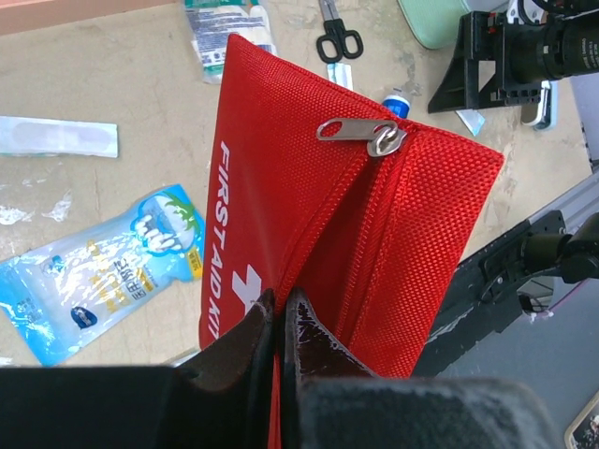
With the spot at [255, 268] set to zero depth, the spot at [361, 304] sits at -0.031 m.
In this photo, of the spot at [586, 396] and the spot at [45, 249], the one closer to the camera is the spot at [45, 249].
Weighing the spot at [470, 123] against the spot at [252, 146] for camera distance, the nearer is the spot at [252, 146].
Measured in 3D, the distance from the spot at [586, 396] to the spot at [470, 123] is 0.519 m.
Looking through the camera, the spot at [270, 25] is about 0.426 m away.
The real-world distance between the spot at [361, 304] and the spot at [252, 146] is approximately 0.067 m.
